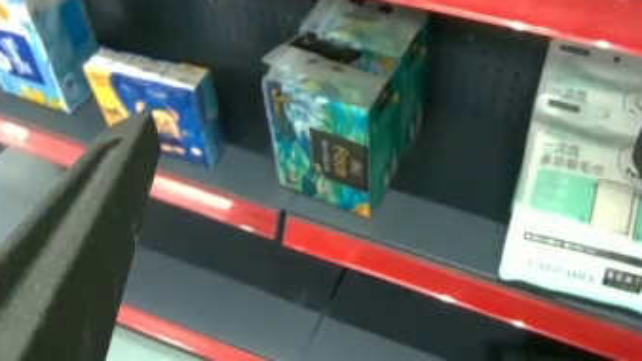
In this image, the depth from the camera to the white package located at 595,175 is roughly 68 cm.
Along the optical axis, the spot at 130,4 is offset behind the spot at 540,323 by 23 cm.
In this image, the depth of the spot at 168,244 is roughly 114 cm.
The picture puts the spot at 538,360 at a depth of 99 cm.
